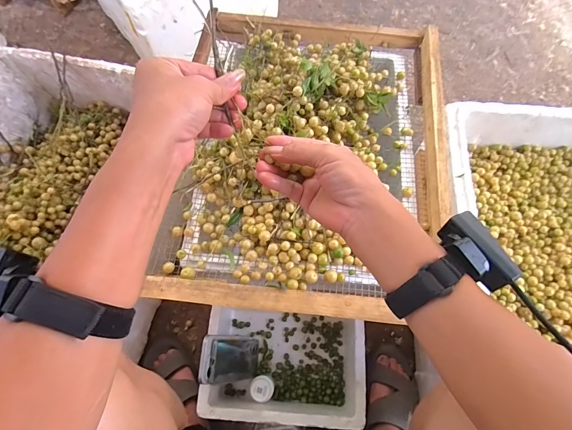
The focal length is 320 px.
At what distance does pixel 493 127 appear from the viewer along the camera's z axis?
653mm

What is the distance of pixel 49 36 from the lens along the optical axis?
105.9 cm

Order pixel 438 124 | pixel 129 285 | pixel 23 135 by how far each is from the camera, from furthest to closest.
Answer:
1. pixel 23 135
2. pixel 438 124
3. pixel 129 285

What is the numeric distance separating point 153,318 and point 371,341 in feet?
1.664

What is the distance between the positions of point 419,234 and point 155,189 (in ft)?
0.722

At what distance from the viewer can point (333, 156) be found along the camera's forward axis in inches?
11.65

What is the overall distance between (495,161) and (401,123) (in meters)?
0.269

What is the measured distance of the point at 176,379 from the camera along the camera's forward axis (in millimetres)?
665

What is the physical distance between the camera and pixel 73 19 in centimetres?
108.6

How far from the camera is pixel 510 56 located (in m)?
1.083

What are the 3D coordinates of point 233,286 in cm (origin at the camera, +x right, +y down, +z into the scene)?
(-7.4, 10.1, 45.2)

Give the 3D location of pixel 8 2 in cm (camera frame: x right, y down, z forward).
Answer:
(-94.2, -71.9, 109.1)

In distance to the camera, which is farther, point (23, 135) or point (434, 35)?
point (23, 135)

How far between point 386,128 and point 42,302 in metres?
0.543

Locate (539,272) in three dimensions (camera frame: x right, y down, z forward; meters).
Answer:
(0.465, 0.106, 0.579)

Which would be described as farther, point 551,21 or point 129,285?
point 551,21

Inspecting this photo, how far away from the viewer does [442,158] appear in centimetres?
52.3

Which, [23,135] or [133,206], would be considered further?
[23,135]

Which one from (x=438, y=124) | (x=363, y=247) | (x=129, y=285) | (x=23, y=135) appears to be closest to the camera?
(x=129, y=285)

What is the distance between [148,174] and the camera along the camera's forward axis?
239 millimetres

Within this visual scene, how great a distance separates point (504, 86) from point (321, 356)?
1.030 m

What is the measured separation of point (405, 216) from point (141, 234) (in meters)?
0.219

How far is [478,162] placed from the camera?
2.245ft
